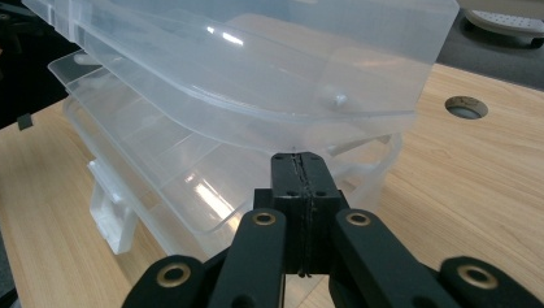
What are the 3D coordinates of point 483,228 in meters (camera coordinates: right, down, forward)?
(0.195, 0.068, 0.258)

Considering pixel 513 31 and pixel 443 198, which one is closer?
pixel 443 198

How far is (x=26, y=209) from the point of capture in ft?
1.12

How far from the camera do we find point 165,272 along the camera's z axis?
57mm

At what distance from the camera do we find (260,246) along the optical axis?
0.209ft

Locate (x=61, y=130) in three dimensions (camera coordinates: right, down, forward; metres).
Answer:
(-0.339, -0.038, 0.448)

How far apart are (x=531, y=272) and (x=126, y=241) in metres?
0.33

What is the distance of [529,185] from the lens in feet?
0.92

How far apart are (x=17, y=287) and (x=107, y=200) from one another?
0.14 m

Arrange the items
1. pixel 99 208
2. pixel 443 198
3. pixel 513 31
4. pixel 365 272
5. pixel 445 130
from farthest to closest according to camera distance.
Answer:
pixel 513 31, pixel 445 130, pixel 443 198, pixel 99 208, pixel 365 272

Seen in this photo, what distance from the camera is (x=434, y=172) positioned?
30.7 centimetres

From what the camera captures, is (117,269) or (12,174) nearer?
(117,269)

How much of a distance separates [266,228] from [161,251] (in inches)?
9.94

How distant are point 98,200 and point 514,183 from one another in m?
0.41

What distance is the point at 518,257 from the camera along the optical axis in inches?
9.34

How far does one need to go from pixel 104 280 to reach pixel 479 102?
1.610 feet

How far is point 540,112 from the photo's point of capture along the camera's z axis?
347mm

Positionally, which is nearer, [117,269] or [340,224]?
[340,224]

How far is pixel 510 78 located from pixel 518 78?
3.0cm

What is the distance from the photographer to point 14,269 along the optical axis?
288 mm

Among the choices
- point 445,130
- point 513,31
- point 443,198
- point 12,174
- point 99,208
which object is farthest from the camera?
point 513,31

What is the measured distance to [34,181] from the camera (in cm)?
37.4

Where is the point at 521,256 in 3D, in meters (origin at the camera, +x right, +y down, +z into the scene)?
(0.211, 0.087, 0.238)
